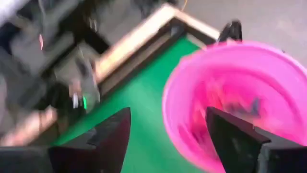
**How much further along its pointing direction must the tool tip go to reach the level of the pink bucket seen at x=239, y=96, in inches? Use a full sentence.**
The approach-axis offset between the TCP and the pink bucket seen at x=239, y=96 is 4.7 in.

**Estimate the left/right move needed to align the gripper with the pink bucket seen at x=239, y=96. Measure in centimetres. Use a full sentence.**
The horizontal offset in the image from the tool tip to the pink bucket seen at x=239, y=96 is 11.6 cm to the right.

